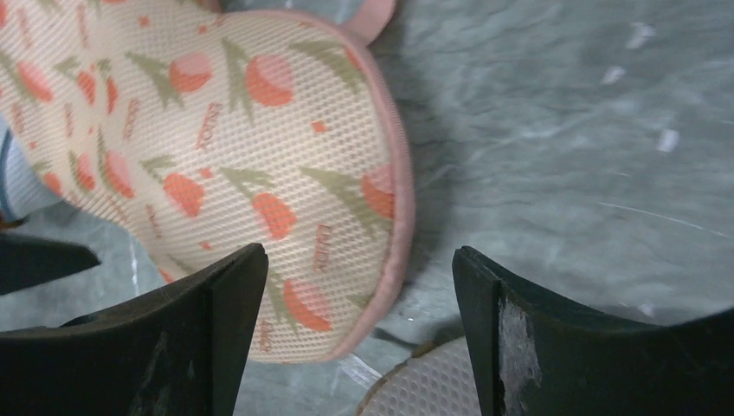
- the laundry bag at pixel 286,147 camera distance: 159 millimeters.
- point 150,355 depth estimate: 72 millimeters.
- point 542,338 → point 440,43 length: 141 millimeters.
